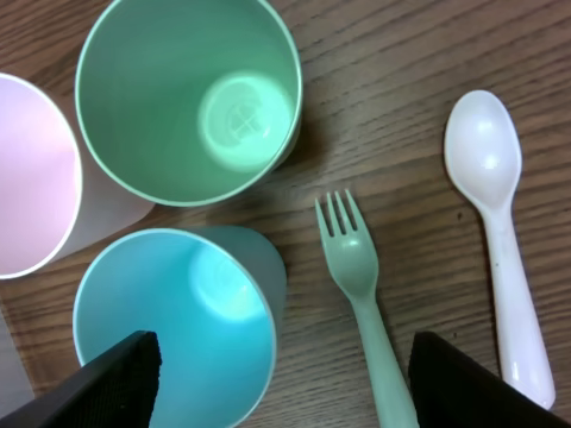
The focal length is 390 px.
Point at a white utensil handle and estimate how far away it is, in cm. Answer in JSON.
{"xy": [526, 372], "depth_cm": 18.8}
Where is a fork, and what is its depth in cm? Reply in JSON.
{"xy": [349, 247], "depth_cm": 20.2}
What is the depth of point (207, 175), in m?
0.18
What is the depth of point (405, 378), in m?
0.21
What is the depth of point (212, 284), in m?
0.22
